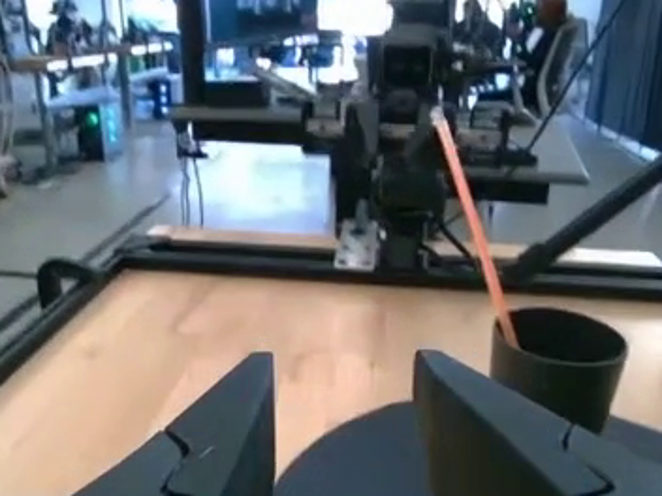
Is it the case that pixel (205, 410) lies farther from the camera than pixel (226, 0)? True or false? False
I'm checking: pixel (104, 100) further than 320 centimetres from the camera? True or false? True
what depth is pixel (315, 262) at 79.2 centimetres
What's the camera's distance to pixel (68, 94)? 489.5 centimetres
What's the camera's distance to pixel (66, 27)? 475.2 centimetres
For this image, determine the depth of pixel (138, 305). 69.6 centimetres
